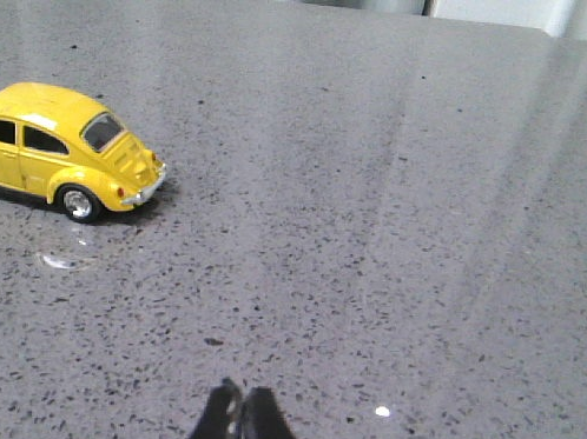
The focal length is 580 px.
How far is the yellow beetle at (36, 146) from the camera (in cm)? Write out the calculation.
Physical size: about 4.7 cm
Endpoints: (25, 190), (53, 86)
Apparent size = sqrt((53 - 25)^2 + (190 - 86)^2) = 108 px
Distance from the camera = focal length * physical size / apparent size = 580 * 4.7 / 108 = 25.2 cm
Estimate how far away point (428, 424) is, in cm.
17.2
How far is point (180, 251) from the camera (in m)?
0.23
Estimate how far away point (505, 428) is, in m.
0.17
